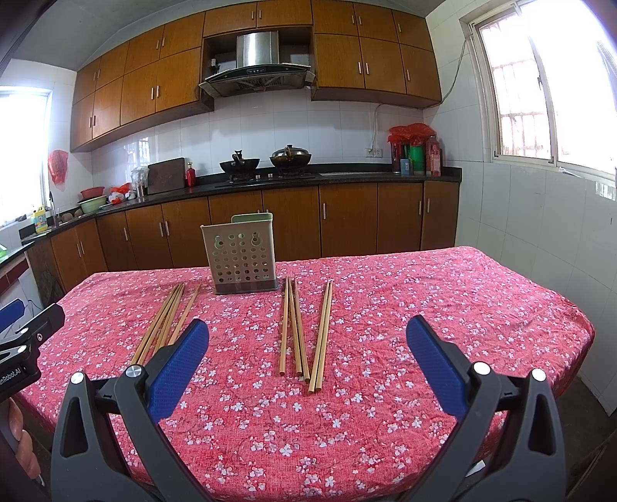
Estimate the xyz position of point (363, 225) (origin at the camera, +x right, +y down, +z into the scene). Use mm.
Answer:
(394, -185, 1679)

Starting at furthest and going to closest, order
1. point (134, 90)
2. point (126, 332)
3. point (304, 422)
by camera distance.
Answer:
point (134, 90) → point (126, 332) → point (304, 422)

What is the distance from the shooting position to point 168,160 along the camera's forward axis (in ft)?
6.04

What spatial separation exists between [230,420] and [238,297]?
0.27 m

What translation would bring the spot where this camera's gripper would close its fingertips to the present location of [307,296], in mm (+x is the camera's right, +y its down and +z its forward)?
(-2, 48, 313)

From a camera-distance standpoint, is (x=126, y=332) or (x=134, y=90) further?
(x=134, y=90)

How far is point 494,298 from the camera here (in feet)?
1.18

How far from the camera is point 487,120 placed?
116.9cm

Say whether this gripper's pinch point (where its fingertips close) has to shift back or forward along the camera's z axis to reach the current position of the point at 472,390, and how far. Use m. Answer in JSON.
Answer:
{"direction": "back", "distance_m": 0.074}

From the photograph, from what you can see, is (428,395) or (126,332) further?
(126,332)

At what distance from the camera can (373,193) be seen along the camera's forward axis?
160.5 cm

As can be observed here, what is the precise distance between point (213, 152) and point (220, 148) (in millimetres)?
81

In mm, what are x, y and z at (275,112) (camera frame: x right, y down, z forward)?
(-288, -1239, 1861)

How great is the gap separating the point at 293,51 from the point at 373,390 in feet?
8.14

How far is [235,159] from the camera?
153.9 centimetres

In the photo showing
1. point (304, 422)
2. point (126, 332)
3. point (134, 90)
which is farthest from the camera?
point (134, 90)

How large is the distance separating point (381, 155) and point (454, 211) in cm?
86.0

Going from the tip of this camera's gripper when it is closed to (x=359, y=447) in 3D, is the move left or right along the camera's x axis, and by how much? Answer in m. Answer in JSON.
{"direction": "right", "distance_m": 0.048}

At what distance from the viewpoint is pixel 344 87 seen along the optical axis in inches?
59.46

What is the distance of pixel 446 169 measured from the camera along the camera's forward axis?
1.72m

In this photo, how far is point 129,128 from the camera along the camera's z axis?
4.999 feet

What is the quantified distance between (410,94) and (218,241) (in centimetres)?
199.6

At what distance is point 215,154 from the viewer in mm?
1930

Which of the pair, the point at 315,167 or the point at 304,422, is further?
the point at 315,167

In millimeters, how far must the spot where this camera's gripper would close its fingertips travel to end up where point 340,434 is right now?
156

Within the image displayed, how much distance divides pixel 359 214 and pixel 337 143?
800 millimetres

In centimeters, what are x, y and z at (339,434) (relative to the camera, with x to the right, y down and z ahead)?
(3.0, 18.0, 18.2)
